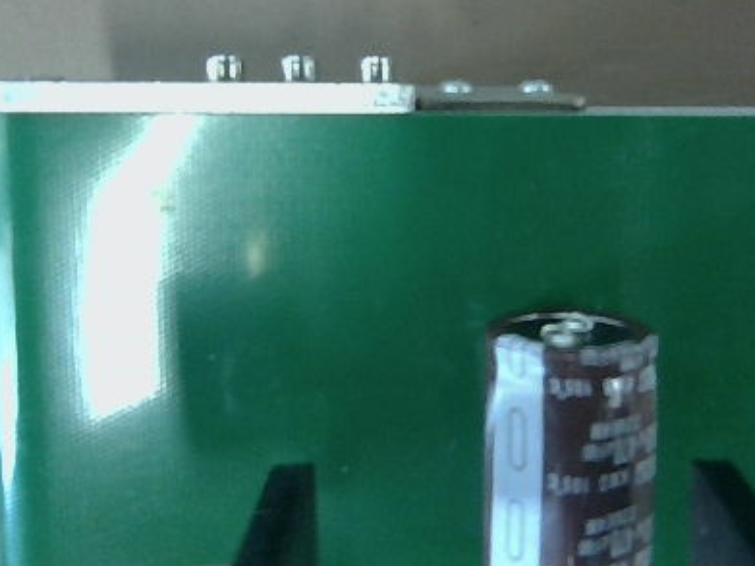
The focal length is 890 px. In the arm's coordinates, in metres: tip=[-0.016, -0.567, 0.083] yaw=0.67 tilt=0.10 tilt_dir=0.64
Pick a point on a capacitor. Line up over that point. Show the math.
Capacitor: at (572, 474)
Where the gripper would land: (497, 505)
Error right in the image ≈ 0.012 m
Error up in the image ≈ 0.008 m
Image right, in the arm's axes = (cos(yaw), sin(yaw)) = (cos(0.67), sin(0.67)) = (0.784, 0.621)
Image up, in the arm's axes = (-sin(yaw), cos(yaw)) = (-0.621, 0.784)
Move = error right × image right + error up × image up = 0.012 × (0.784, 0.621) + 0.008 × (-0.621, 0.784) = (0.004, 0.014) m
Target = tip + move = (-0.016, -0.567) + (0.004, 0.014) = (-0.012, -0.553) m
Distance to move = √(0.004² + 0.014²) = 0.015 m
Lined up before the move (within 0.02 m)? 0.015 < 0.02, so yes
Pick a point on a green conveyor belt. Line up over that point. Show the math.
Green conveyor belt: at (288, 296)
Where the gripper would land: (497, 505)
Error right in the image ≈ -0.037 m
Error up in the image ≈ 0.037 m
Image right, in the arm's axes = (cos(yaw), sin(yaw)) = (cos(0.67), sin(0.67)) = (0.784, 0.621)
Image up, in the arm's axes = (-sin(yaw), cos(yaw)) = (-0.621, 0.784)
Move = error right × image right + error up × image up = -0.037 × (0.784, 0.621) + 0.037 × (-0.621, 0.784) = (-0.052, 0.006) m
Target = tip + move = (-0.016, -0.567) + (-0.052, 0.006) = (-0.068, -0.561) m
Distance to move = √((-0.052)² + 0.006²) = 0.052 m
Lined up before the move (within 0.02 m)? 0.052 ≥ 0.02, so no
